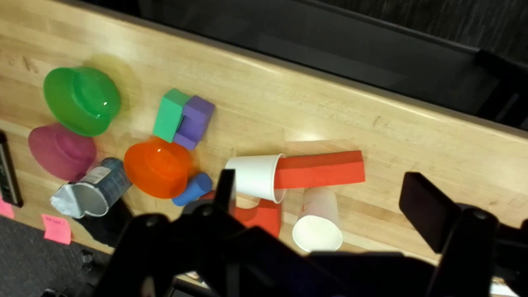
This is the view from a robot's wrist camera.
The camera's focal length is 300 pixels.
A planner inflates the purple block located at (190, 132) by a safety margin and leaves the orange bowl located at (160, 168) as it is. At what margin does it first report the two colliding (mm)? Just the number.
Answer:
17
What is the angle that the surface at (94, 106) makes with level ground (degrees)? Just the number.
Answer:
13
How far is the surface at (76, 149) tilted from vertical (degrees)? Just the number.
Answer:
79
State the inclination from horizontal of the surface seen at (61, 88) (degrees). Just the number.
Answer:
57
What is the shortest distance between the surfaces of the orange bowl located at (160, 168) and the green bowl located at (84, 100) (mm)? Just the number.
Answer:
51
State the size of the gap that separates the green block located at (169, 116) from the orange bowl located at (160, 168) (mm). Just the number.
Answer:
12
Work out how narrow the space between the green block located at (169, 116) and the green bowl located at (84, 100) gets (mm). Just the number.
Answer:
75
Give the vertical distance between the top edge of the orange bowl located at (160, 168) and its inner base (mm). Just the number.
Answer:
43
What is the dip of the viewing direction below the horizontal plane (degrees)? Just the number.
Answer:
57
